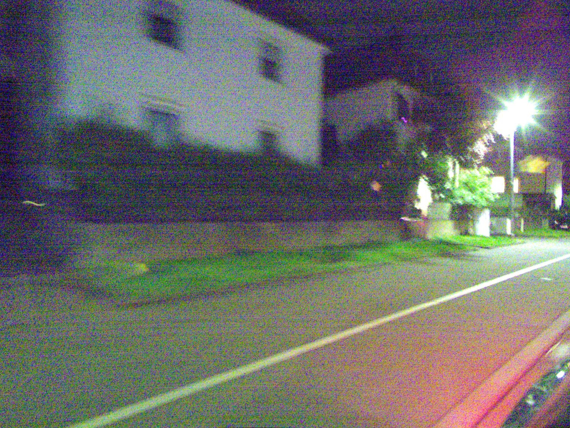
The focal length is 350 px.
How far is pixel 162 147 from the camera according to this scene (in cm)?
726

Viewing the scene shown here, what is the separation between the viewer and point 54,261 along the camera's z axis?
683 centimetres

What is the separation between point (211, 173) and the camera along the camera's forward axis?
822 centimetres

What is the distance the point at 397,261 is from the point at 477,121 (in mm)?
11602

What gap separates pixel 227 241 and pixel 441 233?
1243 centimetres

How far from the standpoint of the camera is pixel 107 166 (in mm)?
6603

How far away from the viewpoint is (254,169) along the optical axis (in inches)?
353

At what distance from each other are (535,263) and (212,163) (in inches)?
369

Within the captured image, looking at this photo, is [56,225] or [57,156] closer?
[57,156]

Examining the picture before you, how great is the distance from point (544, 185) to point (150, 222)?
44.4 metres

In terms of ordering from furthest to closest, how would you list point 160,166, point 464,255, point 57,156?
point 464,255, point 160,166, point 57,156

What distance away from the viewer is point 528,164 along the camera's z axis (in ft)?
133

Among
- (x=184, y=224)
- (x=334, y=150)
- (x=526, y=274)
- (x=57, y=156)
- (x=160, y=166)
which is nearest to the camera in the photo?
(x=57, y=156)

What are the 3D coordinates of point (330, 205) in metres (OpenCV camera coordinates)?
(1.46, -0.27, 11.74)

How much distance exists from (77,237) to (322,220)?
717 centimetres

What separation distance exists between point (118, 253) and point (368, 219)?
8971 millimetres

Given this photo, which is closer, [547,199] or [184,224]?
[184,224]

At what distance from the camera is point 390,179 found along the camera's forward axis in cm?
1342

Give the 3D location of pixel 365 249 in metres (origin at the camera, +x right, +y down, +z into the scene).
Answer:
(2.39, 1.00, 10.79)

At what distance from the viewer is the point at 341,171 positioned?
37.3 ft

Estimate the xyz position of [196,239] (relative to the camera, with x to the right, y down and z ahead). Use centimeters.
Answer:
(-211, 58, 825)

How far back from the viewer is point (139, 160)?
688cm

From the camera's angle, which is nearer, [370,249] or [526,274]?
[526,274]
